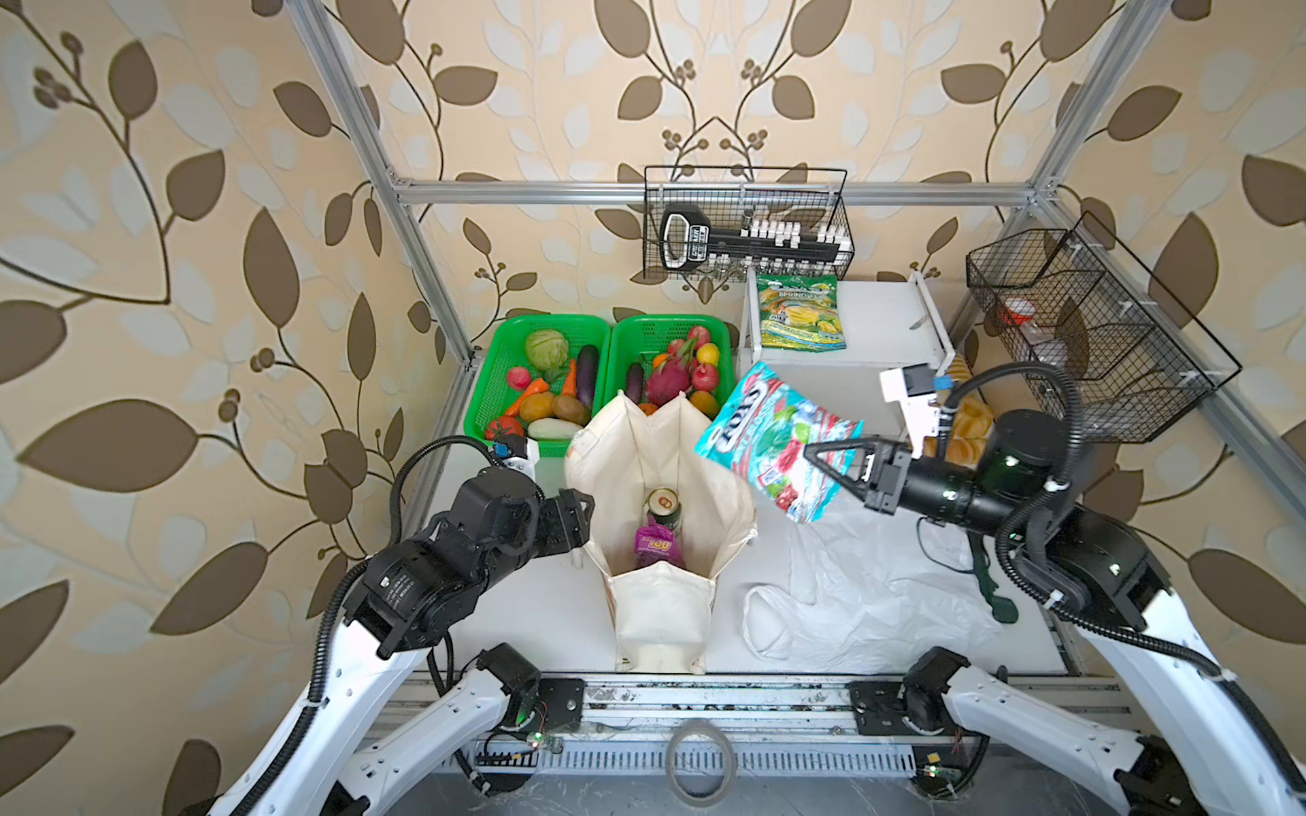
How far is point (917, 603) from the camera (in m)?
0.819
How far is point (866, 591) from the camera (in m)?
0.846
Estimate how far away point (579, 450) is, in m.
0.745
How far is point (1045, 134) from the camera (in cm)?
86.0
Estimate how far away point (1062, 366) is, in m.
0.808
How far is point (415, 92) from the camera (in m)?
0.824
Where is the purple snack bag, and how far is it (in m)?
(653, 542), 0.783 m
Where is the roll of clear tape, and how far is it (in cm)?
(715, 731), 74.6 cm
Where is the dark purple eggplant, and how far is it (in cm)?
(588, 358), 114.8 cm
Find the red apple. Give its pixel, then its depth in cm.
(700, 372), 109.4 cm
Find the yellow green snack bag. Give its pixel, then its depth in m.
(803, 313), 0.779 m
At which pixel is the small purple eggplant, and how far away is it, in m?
(634, 377), 1.134 m
